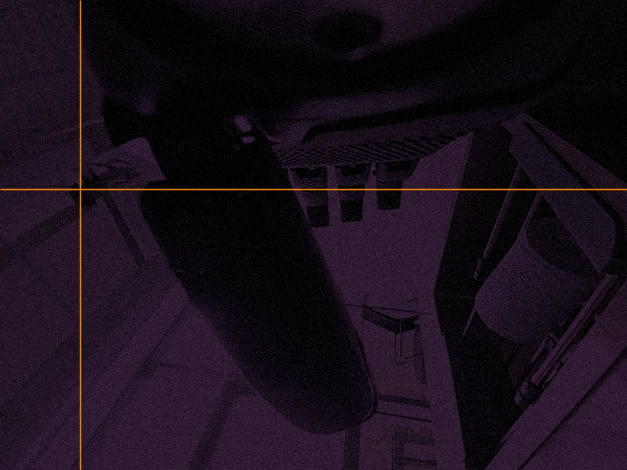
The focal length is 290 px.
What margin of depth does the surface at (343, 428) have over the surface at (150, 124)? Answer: 32 mm.
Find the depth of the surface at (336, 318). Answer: 71 mm.
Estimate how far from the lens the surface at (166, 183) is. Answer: 56 mm.
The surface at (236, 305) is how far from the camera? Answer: 61 mm.
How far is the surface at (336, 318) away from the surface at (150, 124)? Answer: 55 mm.
